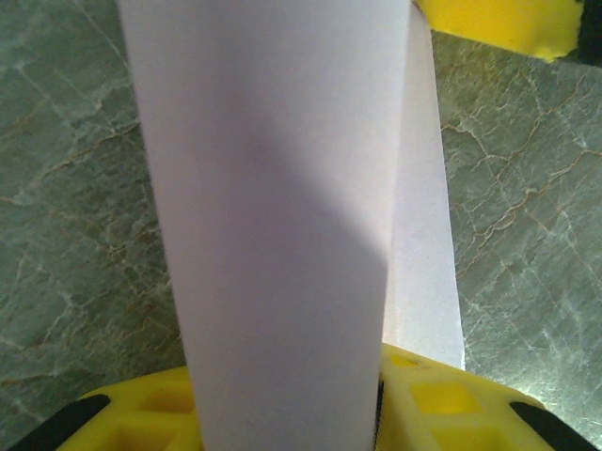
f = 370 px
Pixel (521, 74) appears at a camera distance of 10 cm.
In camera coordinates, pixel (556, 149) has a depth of 11 cm.
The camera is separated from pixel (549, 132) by 11 cm.
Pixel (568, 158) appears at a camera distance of 12 cm.
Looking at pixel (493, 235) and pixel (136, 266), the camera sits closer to pixel (136, 266).
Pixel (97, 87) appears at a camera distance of 7 cm.
